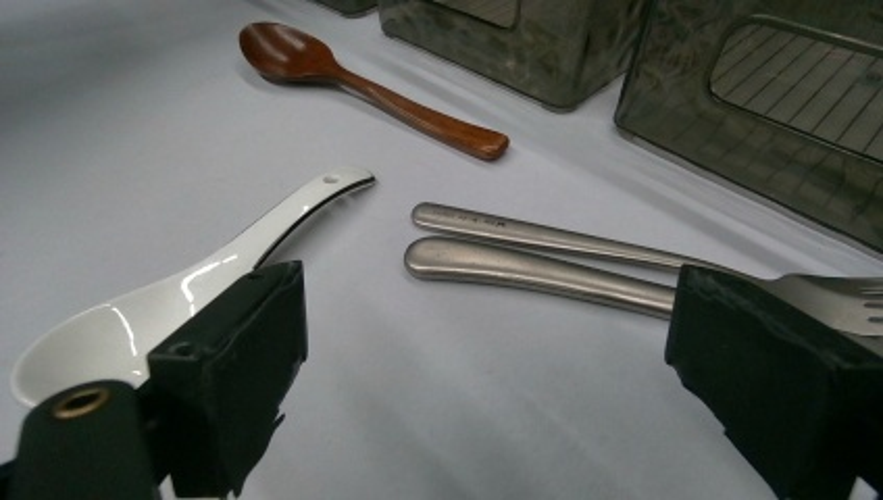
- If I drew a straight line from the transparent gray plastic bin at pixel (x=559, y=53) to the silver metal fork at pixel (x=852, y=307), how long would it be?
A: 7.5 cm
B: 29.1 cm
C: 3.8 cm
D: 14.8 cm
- D
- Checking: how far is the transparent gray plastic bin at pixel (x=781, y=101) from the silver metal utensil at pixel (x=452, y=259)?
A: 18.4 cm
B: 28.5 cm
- A
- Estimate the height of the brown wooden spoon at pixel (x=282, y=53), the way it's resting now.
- 1.9 cm
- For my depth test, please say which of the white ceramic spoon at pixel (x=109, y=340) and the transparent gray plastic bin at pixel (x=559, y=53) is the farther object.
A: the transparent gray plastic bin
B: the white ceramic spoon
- A
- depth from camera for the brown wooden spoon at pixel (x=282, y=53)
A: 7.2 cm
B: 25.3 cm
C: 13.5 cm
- B
